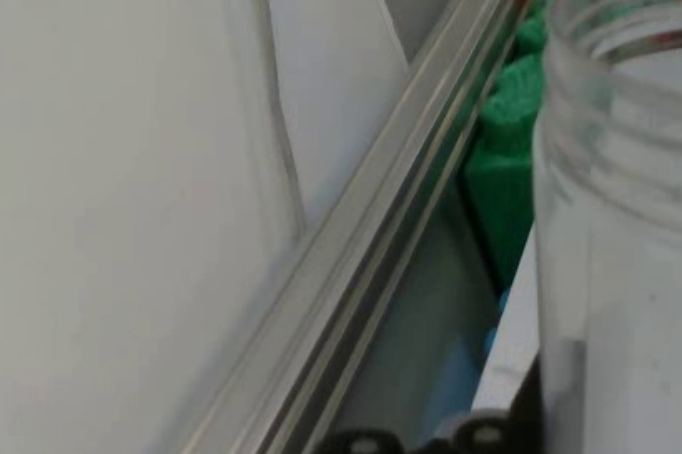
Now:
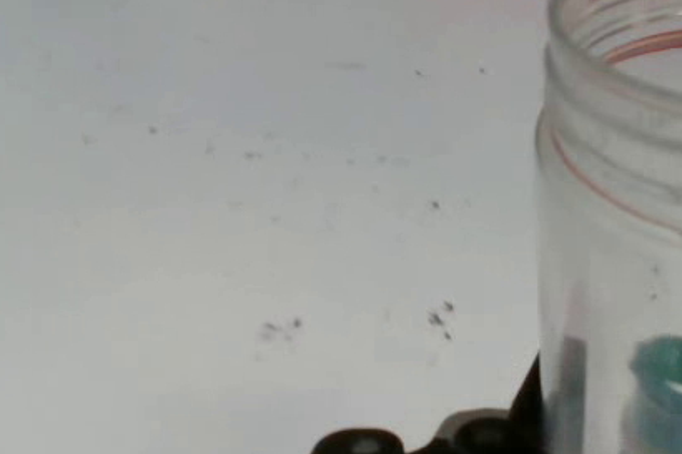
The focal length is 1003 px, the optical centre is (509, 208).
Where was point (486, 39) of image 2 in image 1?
out of view
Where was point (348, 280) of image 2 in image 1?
out of view
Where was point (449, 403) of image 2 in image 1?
out of view
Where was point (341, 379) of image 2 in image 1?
out of view
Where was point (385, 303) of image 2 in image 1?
out of view
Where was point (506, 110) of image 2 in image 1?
out of view
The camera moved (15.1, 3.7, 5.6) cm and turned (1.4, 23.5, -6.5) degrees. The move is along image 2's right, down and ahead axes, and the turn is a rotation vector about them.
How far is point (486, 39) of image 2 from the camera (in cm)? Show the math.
Match in image 1: out of view, so can't triangulate
Depth by eye ≈ 70.3 cm
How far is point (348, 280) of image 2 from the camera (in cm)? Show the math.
Match in image 1: out of view, so can't triangulate
Depth by eye ≈ 47.9 cm
